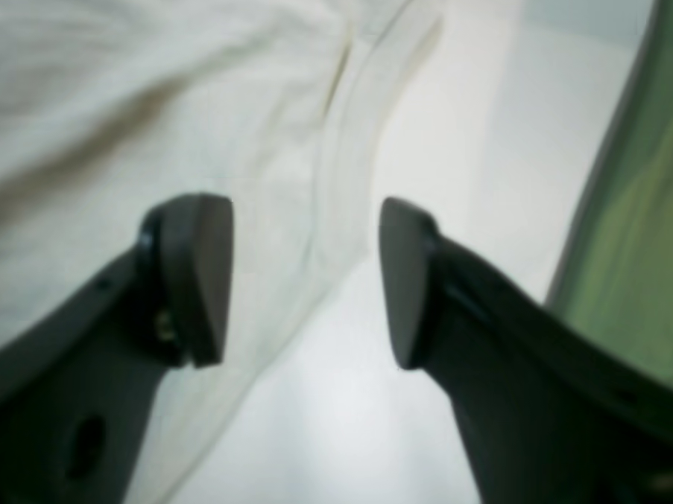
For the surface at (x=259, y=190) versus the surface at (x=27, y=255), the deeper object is the surface at (x=259, y=190).
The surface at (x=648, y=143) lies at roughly 30.6 cm from the camera.
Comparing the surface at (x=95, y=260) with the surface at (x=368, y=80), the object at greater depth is the surface at (x=368, y=80).
